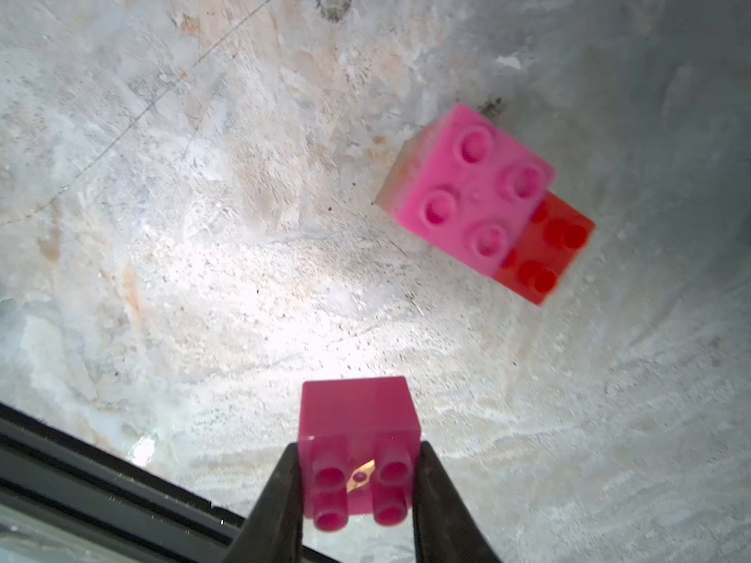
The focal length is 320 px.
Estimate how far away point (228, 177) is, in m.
0.15
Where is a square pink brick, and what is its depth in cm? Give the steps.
Location: (359, 427)
Endpoints: (299, 457), (419, 451)
Span in pixels = sqrt((419 - 299)^2 + (457 - 451)^2) = 120 px
Physical span: about 3.1 cm
Distance from the camera = focal length * physical span / span in pixels = 320 * 3.1 / 120 = 8.3 cm
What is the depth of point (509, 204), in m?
0.08
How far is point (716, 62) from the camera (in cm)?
14.5
